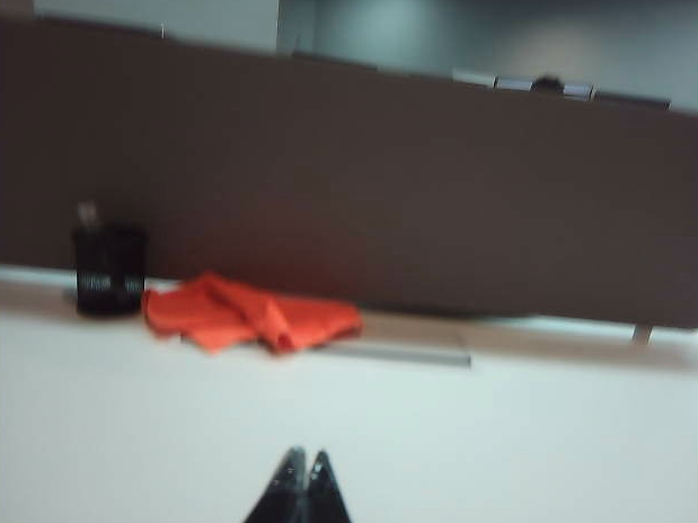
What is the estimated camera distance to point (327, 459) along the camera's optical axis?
0.458 m

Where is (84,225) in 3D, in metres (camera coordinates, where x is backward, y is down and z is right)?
(-0.710, -0.048, -0.362)

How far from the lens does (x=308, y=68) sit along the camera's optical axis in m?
0.643

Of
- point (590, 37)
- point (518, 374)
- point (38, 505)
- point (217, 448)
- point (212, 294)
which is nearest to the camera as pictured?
point (38, 505)

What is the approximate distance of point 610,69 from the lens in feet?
10.871

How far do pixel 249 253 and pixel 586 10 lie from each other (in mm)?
3401

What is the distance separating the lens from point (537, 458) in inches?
19.60

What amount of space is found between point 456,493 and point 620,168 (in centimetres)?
50.7

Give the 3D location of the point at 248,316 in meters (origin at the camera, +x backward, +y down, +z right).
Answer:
(-0.680, 0.073, -0.133)

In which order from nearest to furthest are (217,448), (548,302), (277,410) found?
(217,448), (277,410), (548,302)

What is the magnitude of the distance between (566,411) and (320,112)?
470 mm

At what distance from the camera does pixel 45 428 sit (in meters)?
0.458

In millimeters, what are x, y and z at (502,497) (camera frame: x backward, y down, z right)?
(-440, 204, 132)

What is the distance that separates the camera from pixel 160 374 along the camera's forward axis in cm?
55.9

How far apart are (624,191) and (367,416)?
1.596 feet

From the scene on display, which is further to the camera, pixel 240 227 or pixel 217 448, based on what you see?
pixel 240 227

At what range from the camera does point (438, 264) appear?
750 millimetres

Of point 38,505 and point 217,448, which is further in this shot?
point 217,448

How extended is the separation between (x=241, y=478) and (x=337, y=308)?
33.5 centimetres

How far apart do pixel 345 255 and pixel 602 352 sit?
16.00 inches

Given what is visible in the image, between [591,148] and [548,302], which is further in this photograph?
[548,302]

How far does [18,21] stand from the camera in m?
0.615

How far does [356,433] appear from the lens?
501 mm
